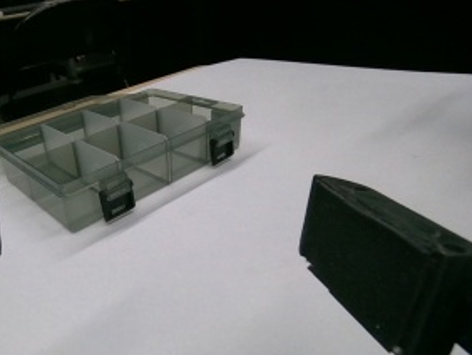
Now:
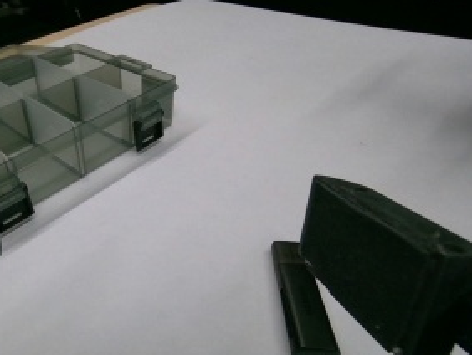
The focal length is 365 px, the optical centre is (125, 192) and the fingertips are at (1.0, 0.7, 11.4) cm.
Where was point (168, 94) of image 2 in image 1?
[236, 120]
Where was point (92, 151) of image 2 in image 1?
[176, 165]
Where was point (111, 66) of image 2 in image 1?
[183, 103]
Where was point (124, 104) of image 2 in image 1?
[202, 125]
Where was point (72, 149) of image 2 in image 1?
[163, 158]
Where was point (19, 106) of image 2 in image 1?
[114, 130]
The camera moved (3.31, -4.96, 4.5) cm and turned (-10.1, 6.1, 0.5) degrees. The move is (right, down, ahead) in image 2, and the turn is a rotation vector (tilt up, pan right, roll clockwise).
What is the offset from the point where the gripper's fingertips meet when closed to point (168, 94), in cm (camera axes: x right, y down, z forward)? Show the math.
Same point in image 1: (236, 120)
Lens distortion: small
Corrected for the turn = (236, 120) rotated by (10.1, -6.1, -0.5) degrees = (198, 52)
Shift in y = 52 - 94 = -42 px
Pixels from centre = 52 - 192 = -140 px
Depth = (focal length × move down - pixels from centre × move ahead) / shift = (365 × (-4.96) - (-140) × 4.5) / (-42) = (-1810.4 - (-630)) / (-42) = -1180.4 / (-42) = 28.1 cm
Right of the camera = (x - centre x) × depth / focal length = (168 - 125) × 28.1 / 365 = 3.3 cm
Down from the camera = (y - centre y) × depth / focal length = (94 - 192) × 28.1 / 365 = -7.5 cm
From the fingertips = (right, down, depth) - fingertips = (3.3, -7.5, 28.1) - (1.0, 0.7, 11.4) = (2.3, -8.2, 16.7) cm
Would the fingertips close on that exact spot? no
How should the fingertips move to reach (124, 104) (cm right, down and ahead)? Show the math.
Same point in image 1: (202, 125)
Lens distortion: small
Corrected for the turn = (202, 125) rotated by (10.1, -6.1, -0.5) degrees = (164, 57)
Shift in y = 57 - 104 = -47 px
Pixels from centre = 57 - 192 = -135 px
Depth = (focal length × move down - pixels from centre × move ahead) / shift = (365 × (-4.96) - (-135) × 4.5) / (-47) = (-1810.4 - (-607.5)) / (-47) = -1202.9 / (-47) = 25.6 cm
Right of the camera = (x - centre x) × depth / focal length = (124 - 125) × 25.6 / 365 = -0.1 cm
Down from the camera = (y - centre y) × depth / focal length = (104 - 192) × 25.6 / 365 = -6.2 cm
From the fingertips = (right, down, depth) - fingertips = (-0.1, -6.2, 25.6) - (1.0, 0.7, 11.4) = (-1.1, -6.9, 14.2) cm
Would the fingertips close on that exact spot? no
